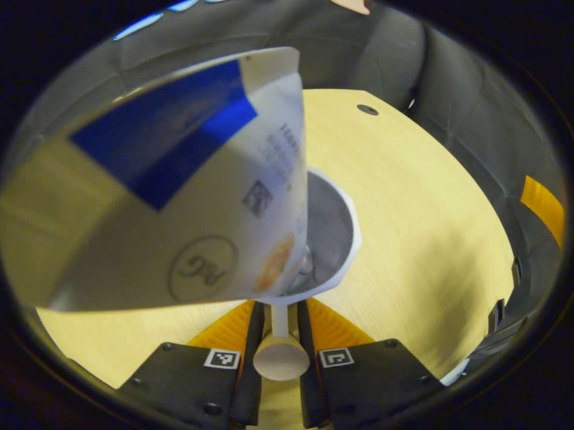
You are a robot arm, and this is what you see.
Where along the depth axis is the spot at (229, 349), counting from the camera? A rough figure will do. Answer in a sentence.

It's about 69 mm away.

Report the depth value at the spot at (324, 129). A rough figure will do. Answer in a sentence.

The spot at (324, 129) sits about 292 mm away.

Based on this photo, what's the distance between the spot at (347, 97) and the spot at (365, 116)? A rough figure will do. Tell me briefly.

Straight line: 106 mm.

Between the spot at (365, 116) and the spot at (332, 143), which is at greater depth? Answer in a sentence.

I'd go with the spot at (365, 116).

